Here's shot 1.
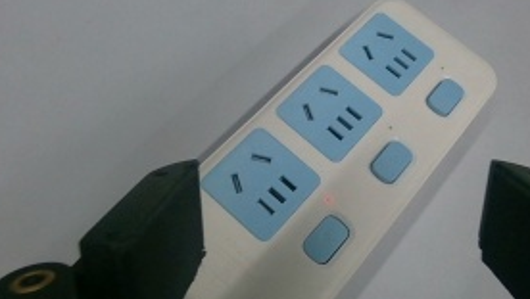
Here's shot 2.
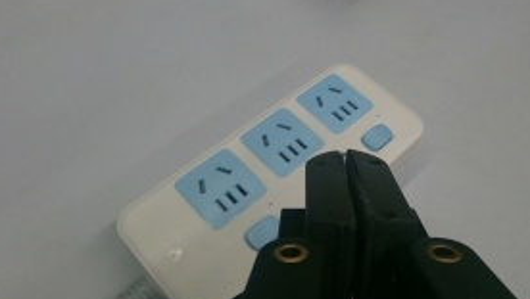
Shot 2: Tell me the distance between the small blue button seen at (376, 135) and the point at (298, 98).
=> 2.0 in.
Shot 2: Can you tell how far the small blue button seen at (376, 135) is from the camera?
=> 9.0 in.
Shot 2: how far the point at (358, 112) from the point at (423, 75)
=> 3.5 in.
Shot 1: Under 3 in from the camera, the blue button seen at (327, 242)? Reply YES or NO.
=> NO.
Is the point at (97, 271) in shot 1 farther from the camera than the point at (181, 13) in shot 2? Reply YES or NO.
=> NO.
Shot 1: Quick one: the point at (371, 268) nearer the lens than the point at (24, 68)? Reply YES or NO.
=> YES.
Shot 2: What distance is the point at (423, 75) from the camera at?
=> 11.6 in.
